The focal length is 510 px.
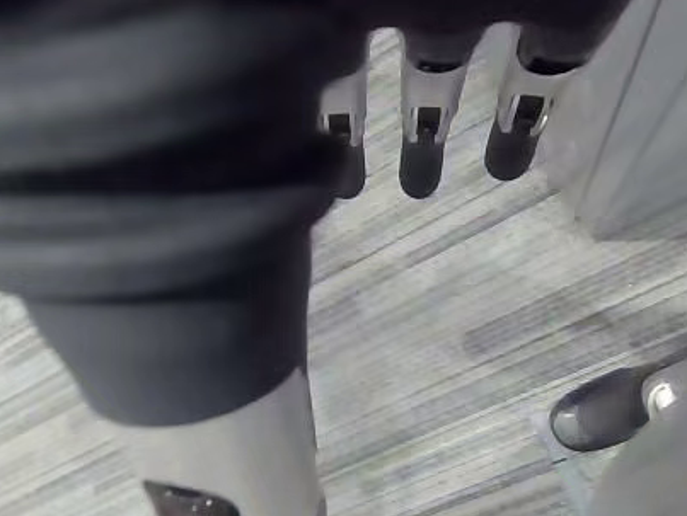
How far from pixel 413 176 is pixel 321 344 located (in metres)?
0.503

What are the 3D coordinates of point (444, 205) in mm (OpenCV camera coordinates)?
(125, -65, 651)

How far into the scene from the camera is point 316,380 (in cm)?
65.7

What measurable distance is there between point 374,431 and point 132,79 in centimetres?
61.7

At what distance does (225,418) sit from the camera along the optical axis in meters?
0.061

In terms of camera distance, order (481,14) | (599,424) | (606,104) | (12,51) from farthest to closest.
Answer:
(599,424) → (606,104) → (481,14) → (12,51)

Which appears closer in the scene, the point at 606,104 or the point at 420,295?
the point at 606,104

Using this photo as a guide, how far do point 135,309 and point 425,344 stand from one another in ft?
1.925

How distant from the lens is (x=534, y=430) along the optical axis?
55.7cm

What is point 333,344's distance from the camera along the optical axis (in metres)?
0.658

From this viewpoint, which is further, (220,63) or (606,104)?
(606,104)

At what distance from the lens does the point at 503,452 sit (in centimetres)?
56.2

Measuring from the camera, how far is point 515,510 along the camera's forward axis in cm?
54.4

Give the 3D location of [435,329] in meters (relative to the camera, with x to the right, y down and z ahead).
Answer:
(0.112, 0.086, 0.618)

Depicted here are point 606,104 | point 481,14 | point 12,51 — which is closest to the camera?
point 12,51

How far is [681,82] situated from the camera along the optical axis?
30.0 centimetres

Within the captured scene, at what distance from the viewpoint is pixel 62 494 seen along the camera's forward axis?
2.451ft

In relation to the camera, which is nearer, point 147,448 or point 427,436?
point 147,448

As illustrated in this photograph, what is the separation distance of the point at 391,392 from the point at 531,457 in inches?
6.82

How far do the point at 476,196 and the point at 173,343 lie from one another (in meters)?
0.617

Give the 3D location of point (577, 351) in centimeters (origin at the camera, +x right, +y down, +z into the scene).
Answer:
(25.9, 10.4, 56.5)

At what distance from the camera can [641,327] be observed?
21.75 inches
